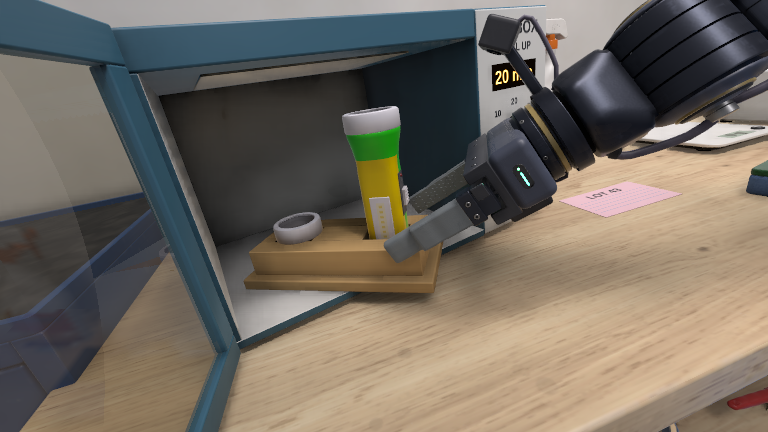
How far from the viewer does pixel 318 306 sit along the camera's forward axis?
30.6 cm

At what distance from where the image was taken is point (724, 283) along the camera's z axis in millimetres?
272

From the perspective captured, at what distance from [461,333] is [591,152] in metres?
0.165

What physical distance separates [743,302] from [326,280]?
335 mm

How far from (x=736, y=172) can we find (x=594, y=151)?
421 mm

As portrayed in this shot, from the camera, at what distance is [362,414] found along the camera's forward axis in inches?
8.35

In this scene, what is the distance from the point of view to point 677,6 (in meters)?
0.197

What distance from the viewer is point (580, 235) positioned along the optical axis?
378 mm

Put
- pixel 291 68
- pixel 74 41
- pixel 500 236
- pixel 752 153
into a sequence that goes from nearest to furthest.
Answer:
pixel 74 41 < pixel 291 68 < pixel 500 236 < pixel 752 153

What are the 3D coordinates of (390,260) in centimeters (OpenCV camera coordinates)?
(0.6, 4.1, 30.4)

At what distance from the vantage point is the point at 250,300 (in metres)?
0.331

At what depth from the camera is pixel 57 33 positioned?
5.62 inches

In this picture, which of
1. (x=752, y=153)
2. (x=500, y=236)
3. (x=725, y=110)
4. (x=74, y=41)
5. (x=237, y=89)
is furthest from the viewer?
(x=752, y=153)

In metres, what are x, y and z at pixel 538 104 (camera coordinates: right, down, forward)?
(0.111, -0.080, 0.238)

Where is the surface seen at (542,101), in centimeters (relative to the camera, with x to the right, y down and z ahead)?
(11.3, -8.2, 23.7)

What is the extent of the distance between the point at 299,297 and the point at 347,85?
1.130 ft

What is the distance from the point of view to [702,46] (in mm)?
191

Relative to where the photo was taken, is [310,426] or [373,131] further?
[373,131]

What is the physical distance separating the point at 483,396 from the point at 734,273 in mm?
253

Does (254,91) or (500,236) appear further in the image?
(254,91)

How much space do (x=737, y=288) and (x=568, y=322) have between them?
14.1cm

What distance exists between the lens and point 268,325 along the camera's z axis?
0.289 metres

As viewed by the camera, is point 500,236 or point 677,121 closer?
point 677,121
